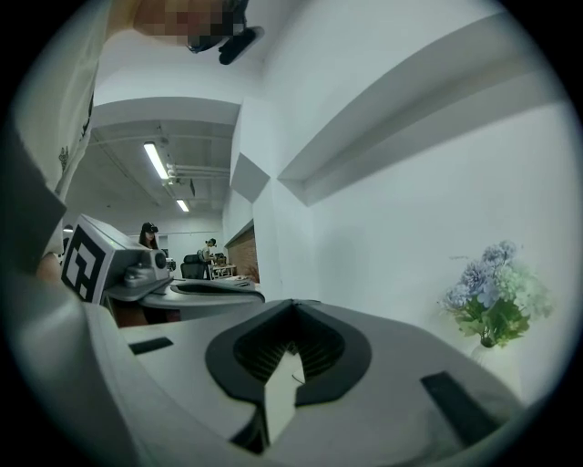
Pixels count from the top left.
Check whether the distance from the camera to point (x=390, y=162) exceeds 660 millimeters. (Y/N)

N

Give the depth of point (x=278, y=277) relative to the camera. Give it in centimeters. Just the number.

61.6

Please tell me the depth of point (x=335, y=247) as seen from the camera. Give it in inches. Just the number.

22.0

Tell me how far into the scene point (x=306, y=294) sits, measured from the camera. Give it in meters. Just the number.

0.627

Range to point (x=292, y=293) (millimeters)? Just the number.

595

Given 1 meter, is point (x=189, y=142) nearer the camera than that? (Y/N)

N

